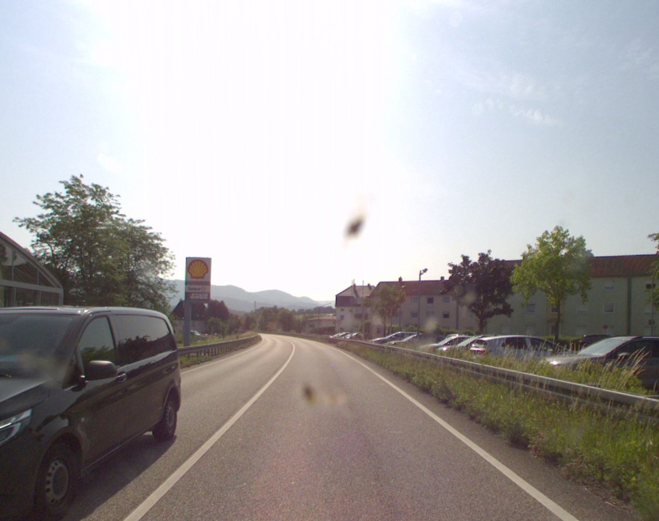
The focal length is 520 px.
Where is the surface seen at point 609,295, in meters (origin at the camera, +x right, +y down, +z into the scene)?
(32.16, 4.27, 60.05)

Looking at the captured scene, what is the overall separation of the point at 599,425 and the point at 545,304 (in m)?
62.1

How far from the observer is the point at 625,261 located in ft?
205

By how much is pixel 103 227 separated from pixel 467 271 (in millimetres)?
40900

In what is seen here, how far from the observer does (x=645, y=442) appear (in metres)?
4.87

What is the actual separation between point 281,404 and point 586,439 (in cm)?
638

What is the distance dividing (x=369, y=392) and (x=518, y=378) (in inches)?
213

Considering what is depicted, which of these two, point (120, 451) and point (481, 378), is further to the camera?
point (481, 378)

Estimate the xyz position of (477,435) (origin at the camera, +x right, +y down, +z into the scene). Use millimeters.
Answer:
(2111, 2489, 7159)

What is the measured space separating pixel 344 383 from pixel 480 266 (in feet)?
130

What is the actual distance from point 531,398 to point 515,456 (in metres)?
2.75

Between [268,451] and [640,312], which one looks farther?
[640,312]

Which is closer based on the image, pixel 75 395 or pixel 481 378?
pixel 75 395

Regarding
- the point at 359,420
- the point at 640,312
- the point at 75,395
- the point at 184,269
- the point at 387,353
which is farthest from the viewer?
the point at 640,312

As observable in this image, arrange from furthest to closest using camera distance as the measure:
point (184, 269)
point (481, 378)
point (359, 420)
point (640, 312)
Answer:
point (640, 312) → point (184, 269) → point (481, 378) → point (359, 420)

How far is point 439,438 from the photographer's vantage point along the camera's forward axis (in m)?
7.11

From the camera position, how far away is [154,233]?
232ft

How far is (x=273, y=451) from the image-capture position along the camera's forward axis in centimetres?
644

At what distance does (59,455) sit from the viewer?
4.40 meters

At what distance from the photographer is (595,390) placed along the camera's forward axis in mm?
6013

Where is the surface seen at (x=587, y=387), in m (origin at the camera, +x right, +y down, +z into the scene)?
(3.26, 1.62, 6.47)

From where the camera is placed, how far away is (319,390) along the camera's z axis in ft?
42.8

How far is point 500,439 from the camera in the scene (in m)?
6.96
